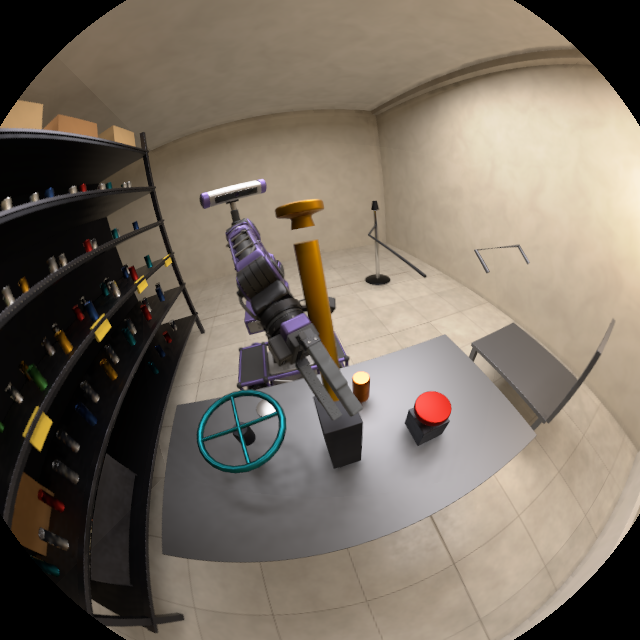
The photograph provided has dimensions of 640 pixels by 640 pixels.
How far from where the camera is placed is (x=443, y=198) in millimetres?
2668

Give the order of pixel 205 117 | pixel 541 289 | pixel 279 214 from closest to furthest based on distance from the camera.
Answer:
pixel 279 214
pixel 541 289
pixel 205 117

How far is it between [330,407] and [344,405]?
0.09 meters

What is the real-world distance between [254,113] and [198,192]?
182.3cm

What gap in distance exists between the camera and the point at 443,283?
9.750 ft

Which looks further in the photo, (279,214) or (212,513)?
(212,513)

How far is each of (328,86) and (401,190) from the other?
2.33m

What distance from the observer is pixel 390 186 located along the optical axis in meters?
3.90

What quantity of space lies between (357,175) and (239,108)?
2652mm

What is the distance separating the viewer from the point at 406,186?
341.4 cm

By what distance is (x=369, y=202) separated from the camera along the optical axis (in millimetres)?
4298

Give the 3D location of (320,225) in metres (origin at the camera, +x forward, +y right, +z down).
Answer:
(4.356, 0.010, -1.940)

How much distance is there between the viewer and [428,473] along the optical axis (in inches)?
18.05

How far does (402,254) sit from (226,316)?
3.39 m

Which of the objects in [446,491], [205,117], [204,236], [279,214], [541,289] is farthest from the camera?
[204,236]

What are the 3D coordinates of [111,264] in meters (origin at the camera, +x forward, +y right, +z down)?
(1.726, -2.367, -0.630)

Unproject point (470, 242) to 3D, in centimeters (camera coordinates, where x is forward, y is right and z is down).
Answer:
(247.3, 205.1, -105.6)

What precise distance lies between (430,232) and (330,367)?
12.554 ft

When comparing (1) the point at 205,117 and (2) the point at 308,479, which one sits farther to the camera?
(1) the point at 205,117

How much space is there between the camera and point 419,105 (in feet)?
6.91

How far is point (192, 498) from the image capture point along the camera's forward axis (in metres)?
0.44

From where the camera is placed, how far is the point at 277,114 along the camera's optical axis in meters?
2.92
